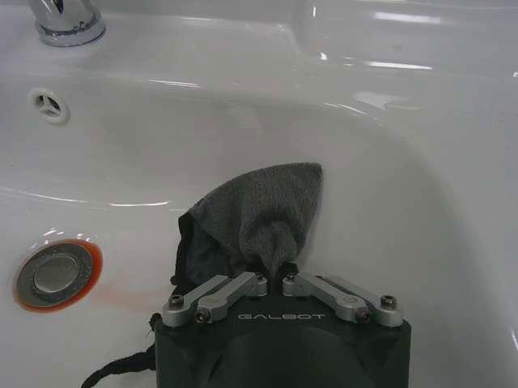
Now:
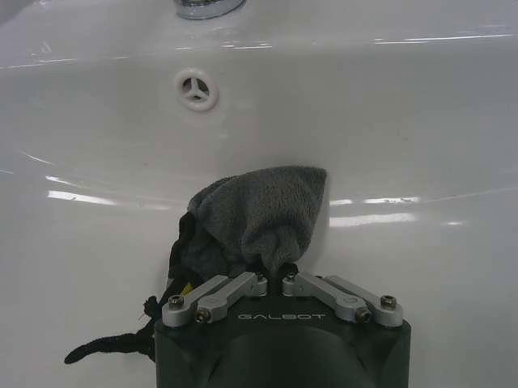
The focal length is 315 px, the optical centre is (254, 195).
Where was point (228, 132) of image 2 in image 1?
[81, 142]
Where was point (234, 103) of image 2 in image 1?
[82, 119]
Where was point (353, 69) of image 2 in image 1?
[167, 103]
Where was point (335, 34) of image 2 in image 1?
[156, 75]
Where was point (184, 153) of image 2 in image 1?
[46, 157]
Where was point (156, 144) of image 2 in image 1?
[20, 147]
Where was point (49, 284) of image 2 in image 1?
out of view
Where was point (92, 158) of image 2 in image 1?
out of view
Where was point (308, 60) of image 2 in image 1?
[135, 93]
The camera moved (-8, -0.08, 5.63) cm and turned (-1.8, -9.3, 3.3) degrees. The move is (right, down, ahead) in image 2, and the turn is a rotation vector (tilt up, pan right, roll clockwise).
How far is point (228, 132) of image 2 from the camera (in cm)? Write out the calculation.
Same point in image 1: (81, 142)
Lens distortion: small
Without the rotation = (81, 142) rotated by (1.8, 9.3, -3.3) degrees = (139, 144)
Shift in x = 139 - 228 = -89 px
Pixels from centre = 139 - 254 = -115 px
Depth = (focal length · move right - pixels from centre · move ahead) / shift = (315 · (-8) - (-115) · 5.63) / (-89) = (-2520 - (-647.45)) / (-89) = -1872.55 / (-89) = 21.0 cm
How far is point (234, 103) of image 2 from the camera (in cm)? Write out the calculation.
Same point in image 1: (82, 119)
Lens distortion: small
Without the rotation = (82, 119) rotated by (1.8, 9.3, -3.3) degrees = (139, 122)
Shift in x = 139 - 234 = -95 px
Pixels from centre = 139 - 254 = -115 px
Depth = (focal length · move right - pixels from centre · move ahead) / shift = (315 · (-8) - (-115) · 5.63) / (-95) = (-2520 - (-647.45)) / (-95) = -1872.55 / (-95) = 19.7 cm
